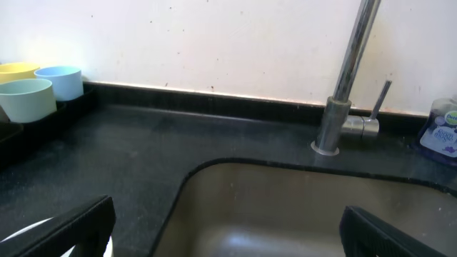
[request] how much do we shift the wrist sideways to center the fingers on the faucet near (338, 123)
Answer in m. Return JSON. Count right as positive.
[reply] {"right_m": 0.177}
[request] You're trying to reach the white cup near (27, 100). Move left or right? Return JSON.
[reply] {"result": "left"}
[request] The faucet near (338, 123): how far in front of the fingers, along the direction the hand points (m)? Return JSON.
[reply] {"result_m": 0.274}
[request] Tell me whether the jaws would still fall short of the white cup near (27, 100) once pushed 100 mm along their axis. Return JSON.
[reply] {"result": true}
